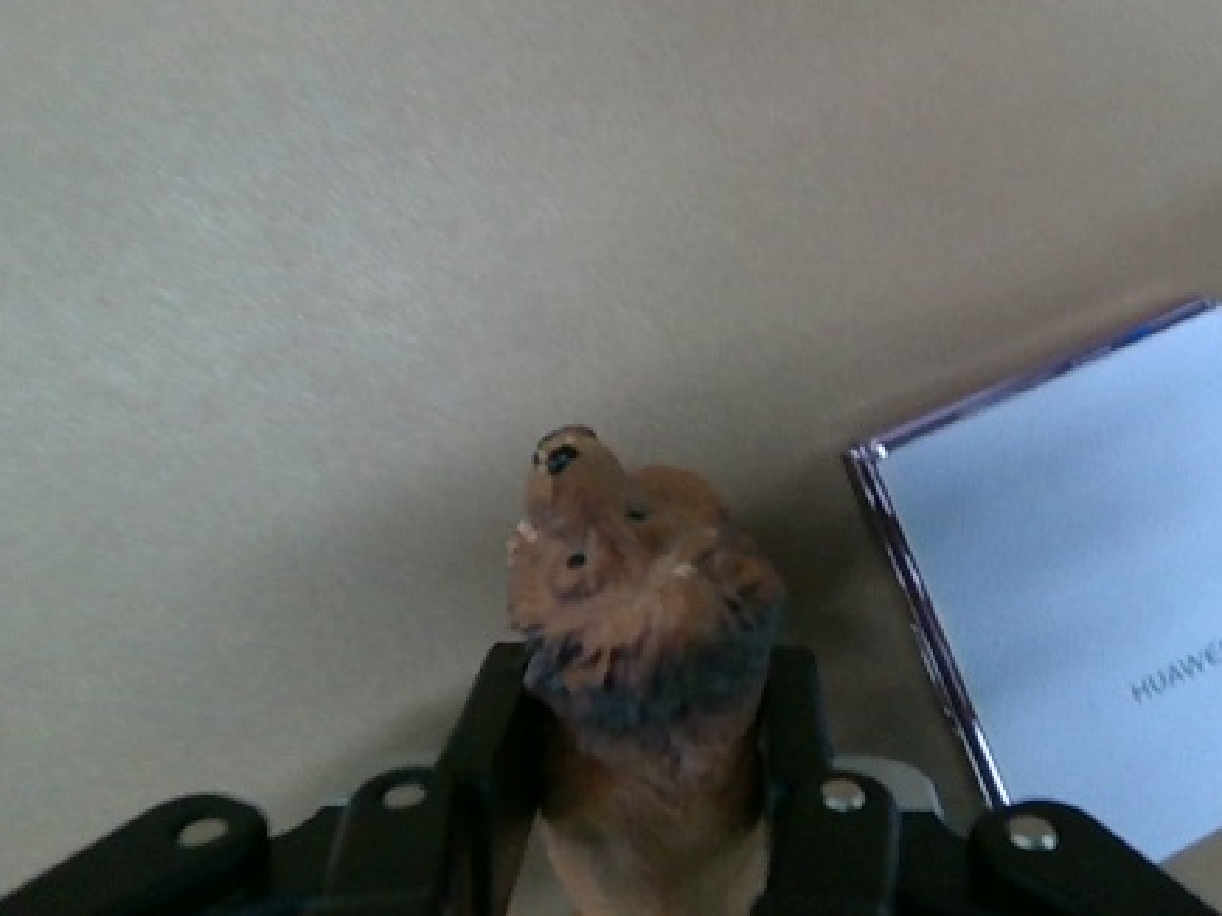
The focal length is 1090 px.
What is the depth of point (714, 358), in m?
0.191
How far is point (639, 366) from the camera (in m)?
0.189
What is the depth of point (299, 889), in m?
0.108
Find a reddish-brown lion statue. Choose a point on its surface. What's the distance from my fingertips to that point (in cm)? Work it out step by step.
Where the fingertips would meet: pixel (648, 713), depth ≈ 16.4 cm
Reddish-brown lion statue: pixel (636, 658), depth ≈ 13.1 cm
Ahead = object depth − fingertip depth = 13.1 − 16.4 = -3.3 cm
Right of the fingertips ≈ 0.1 cm
Down from the fingertips ≈ -1.9 cm
Straight-line distance = √(ahead² + right² + down²) = √((-3.3)² + 0.1² + (-1.9)²) = 3.8 cm
